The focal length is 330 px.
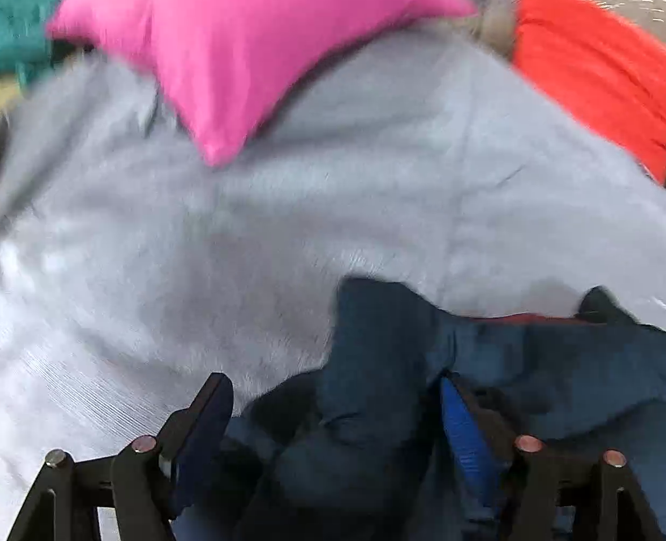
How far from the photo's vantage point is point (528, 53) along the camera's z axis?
16.17 inches

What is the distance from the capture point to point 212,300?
17.1cm

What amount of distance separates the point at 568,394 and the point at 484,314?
9.1 centimetres

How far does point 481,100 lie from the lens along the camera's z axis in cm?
28.7

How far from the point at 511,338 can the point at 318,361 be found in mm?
92

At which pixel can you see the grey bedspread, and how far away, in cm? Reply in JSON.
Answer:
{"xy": [171, 267], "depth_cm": 17.9}

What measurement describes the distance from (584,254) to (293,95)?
308mm

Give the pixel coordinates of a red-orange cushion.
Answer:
[595,57]

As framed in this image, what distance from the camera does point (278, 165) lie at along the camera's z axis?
22.8cm

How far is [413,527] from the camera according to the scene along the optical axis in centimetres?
8.3

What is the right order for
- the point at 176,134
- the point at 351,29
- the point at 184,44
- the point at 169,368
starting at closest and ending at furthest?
the point at 169,368 → the point at 184,44 → the point at 351,29 → the point at 176,134

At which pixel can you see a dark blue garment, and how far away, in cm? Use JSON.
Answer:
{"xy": [574, 385], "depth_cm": 9.4}

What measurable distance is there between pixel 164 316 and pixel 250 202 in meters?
0.09

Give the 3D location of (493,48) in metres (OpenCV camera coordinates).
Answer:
(0.362, -0.511, 0.558)

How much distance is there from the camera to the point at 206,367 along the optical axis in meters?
0.15

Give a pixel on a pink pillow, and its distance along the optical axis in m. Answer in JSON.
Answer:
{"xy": [246, 30], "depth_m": 0.174}

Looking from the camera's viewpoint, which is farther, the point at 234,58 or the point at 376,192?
the point at 376,192

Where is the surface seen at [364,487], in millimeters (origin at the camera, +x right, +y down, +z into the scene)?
(11, 71, 91)

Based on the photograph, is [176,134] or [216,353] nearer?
[216,353]

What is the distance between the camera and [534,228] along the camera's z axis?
0.23m

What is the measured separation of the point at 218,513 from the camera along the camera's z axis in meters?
0.09
